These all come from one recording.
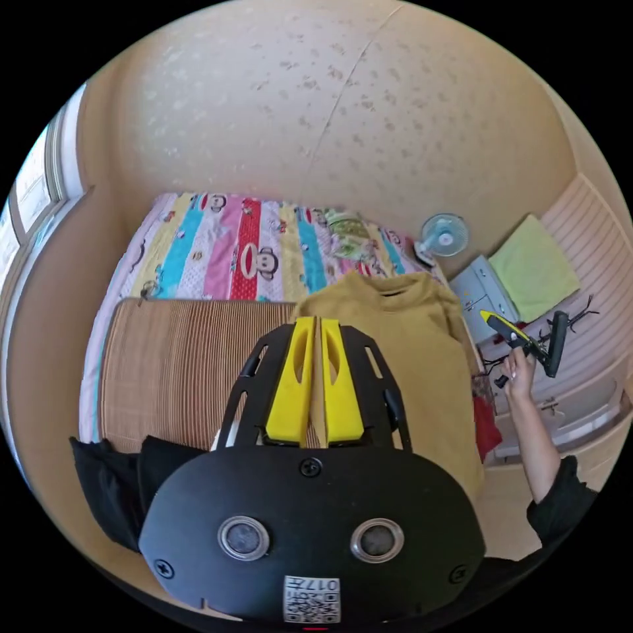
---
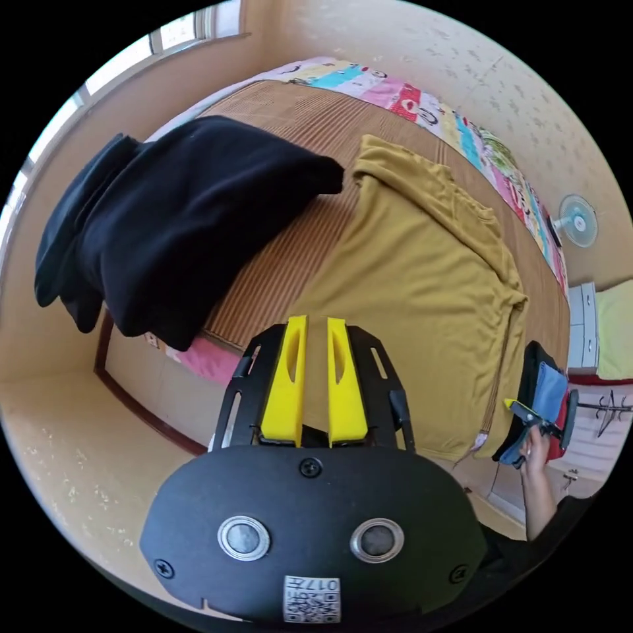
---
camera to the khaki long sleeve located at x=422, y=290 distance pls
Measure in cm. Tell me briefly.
Depth: 28.9 cm.
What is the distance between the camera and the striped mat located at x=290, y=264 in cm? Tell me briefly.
27.3 cm.
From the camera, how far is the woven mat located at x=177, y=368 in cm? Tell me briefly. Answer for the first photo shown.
47.0 cm, roughly.
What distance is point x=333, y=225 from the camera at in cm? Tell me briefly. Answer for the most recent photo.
About 28.7 cm.
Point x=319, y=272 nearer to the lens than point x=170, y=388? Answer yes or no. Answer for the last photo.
yes
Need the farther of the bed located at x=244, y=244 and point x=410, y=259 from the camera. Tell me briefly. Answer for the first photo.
Point x=410, y=259 is farther.
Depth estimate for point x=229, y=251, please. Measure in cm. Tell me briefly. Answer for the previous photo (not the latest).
The depth is 74.4 cm.
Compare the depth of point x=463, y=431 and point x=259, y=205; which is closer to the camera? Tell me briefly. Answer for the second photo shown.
The nearer one is point x=259, y=205.
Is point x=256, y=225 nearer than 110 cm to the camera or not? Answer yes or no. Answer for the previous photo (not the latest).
yes
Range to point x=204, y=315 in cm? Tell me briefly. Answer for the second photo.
It's 23.9 cm away.
